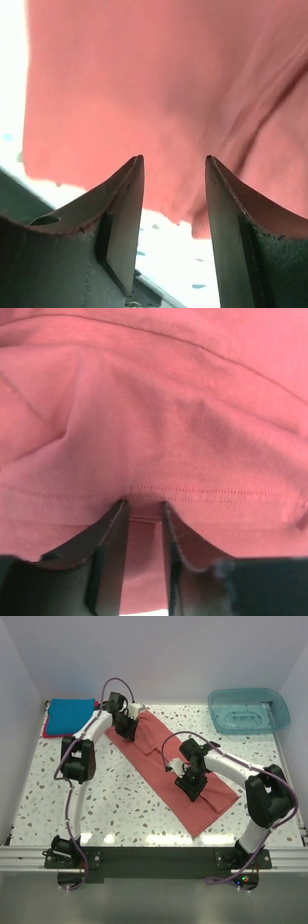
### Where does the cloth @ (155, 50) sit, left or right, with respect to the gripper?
left

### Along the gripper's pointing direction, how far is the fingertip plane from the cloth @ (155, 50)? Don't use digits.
five centimetres

